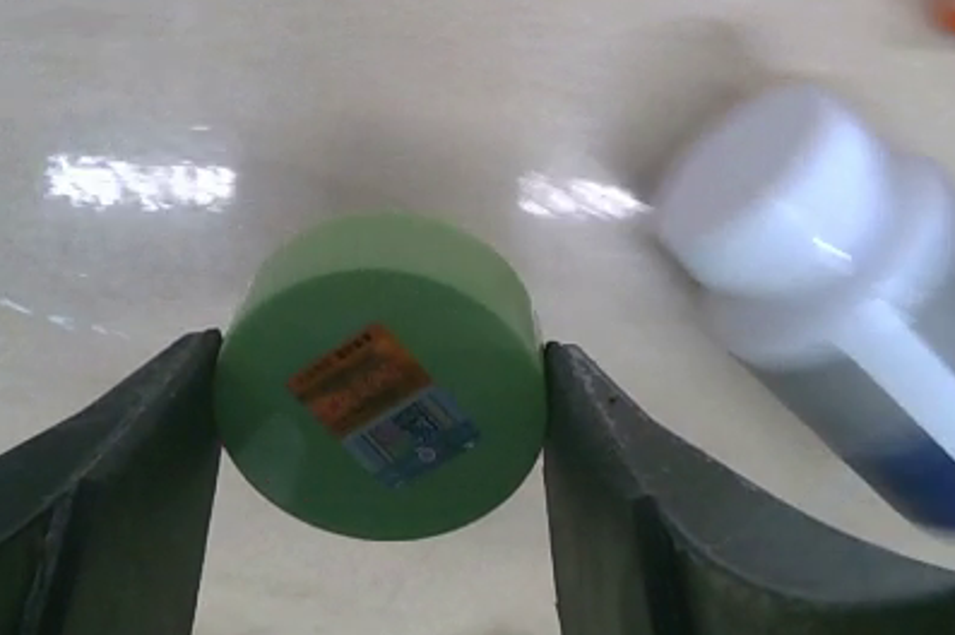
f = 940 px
[request] Give your best guess for how wide the green cap is. In inches, please. Number only.
[reply] 1.8
[request] The white bottle at (847,268) or the green cap: which one is farther away from the camera?
[reply] white bottle
